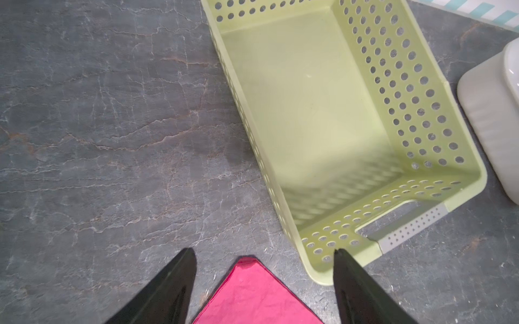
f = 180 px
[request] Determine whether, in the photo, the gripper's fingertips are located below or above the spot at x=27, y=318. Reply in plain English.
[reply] The gripper's fingertips appear above the spot at x=27, y=318 in the photo.
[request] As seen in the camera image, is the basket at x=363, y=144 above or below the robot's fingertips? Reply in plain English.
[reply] The basket at x=363, y=144 appears above the robot's fingertips in the camera image.
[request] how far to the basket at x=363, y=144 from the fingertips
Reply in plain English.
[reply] The basket sits 22.1 cm from the gripper's fingertips.
